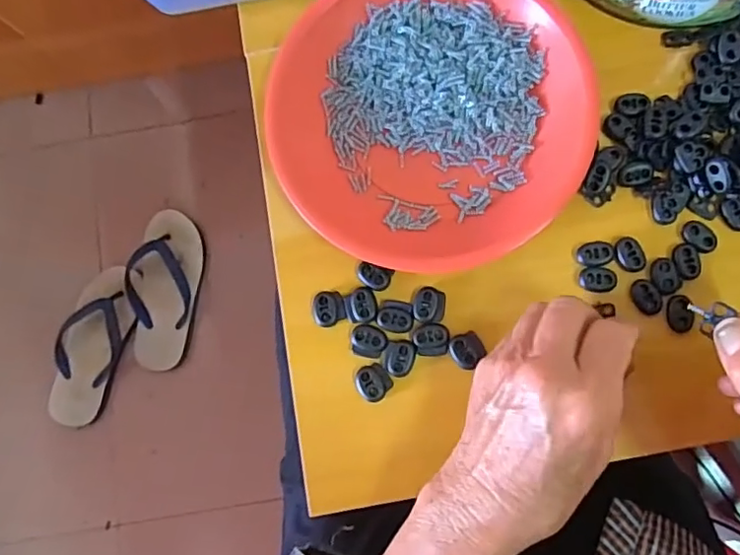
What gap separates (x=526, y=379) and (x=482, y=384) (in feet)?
0.115

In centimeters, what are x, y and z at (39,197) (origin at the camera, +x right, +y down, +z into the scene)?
(-50.5, -12.5, 95.0)

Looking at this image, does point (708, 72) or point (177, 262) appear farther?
point (177, 262)

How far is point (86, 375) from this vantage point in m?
0.881

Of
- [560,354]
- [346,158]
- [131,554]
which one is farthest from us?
[131,554]

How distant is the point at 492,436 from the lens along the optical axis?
27.2cm

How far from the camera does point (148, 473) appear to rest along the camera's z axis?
0.877 m

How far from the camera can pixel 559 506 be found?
10.10 inches

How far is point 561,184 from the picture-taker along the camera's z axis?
32.4 cm

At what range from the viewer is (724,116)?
1.066ft

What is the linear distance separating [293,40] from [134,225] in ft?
2.150

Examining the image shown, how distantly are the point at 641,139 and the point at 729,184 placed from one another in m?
0.057

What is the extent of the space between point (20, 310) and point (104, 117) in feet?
1.051

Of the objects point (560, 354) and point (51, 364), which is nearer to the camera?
point (560, 354)

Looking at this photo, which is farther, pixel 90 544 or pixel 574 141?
pixel 90 544

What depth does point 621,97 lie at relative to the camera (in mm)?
339

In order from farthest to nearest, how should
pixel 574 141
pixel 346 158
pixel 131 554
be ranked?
1. pixel 131 554
2. pixel 346 158
3. pixel 574 141

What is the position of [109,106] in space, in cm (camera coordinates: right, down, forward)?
(-40.2, -27.0, 94.7)

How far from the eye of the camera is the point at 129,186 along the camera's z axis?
92.9 cm

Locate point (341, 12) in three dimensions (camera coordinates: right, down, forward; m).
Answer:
(-0.016, -0.167, 0.360)

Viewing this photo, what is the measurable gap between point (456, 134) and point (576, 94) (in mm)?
76

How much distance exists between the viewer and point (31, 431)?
2.962ft

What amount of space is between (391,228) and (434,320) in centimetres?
6.2
